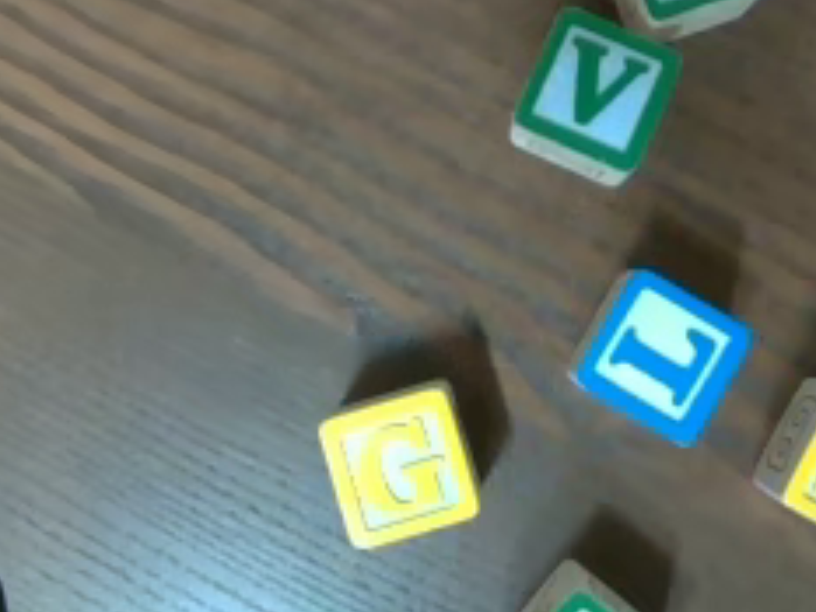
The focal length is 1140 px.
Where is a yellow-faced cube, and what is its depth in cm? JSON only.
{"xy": [397, 463], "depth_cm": 25.5}
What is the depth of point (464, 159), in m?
0.289
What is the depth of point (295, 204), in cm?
29.1
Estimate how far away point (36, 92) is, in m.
0.297
